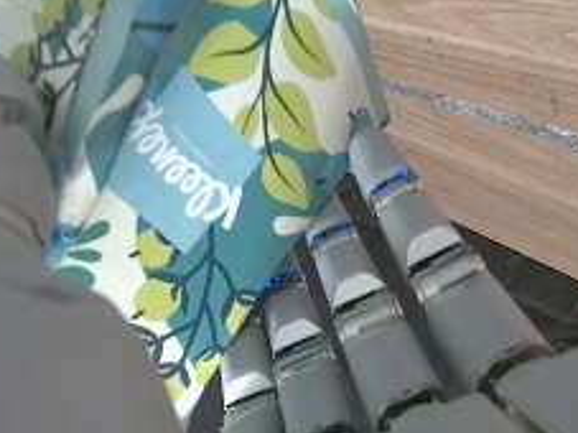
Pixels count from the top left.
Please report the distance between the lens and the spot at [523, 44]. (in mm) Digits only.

378

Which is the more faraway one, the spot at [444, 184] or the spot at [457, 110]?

spot at [444, 184]

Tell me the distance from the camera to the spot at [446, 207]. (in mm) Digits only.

716

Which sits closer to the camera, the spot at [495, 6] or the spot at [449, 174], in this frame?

spot at [495, 6]

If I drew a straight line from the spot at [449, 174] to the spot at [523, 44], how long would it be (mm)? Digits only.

262

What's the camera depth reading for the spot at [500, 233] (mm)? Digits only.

667

